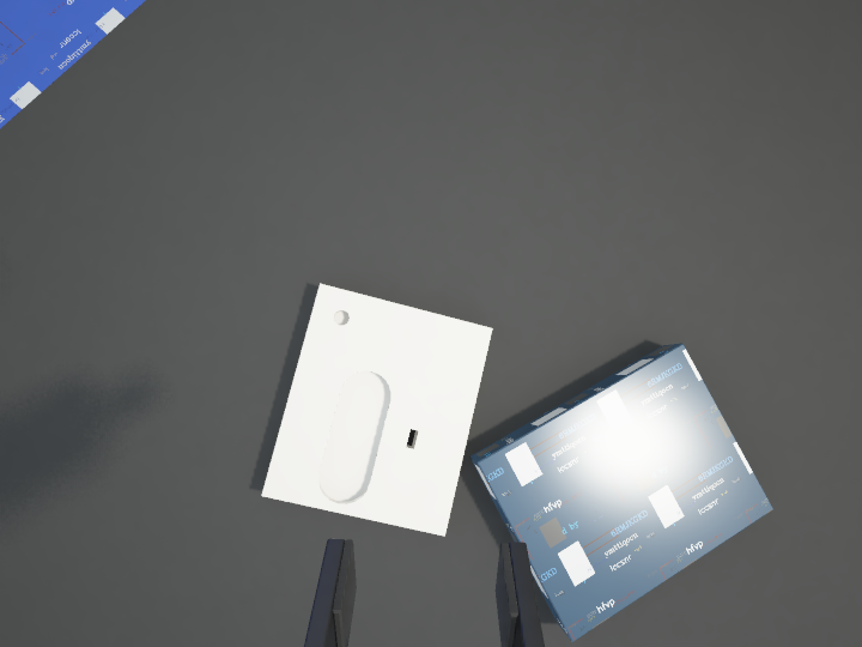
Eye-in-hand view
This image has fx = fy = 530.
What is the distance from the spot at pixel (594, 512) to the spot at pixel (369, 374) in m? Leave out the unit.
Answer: 0.181
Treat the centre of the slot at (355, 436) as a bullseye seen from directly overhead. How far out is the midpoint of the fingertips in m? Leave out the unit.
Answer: 0.021
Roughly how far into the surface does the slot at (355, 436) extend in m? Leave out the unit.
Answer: 0.007
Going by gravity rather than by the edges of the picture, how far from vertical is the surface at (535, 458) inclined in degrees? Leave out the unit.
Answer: 90
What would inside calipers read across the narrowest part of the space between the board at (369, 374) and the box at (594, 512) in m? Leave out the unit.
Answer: 0.008
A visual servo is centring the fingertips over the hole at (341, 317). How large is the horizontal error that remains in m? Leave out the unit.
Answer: 0.089
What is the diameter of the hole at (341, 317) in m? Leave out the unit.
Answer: 0.011
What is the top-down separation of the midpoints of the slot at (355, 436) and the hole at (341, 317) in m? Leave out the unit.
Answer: 0.081
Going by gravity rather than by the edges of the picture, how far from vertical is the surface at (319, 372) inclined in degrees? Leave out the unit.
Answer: 90
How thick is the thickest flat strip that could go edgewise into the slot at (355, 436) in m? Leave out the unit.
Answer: 0.035
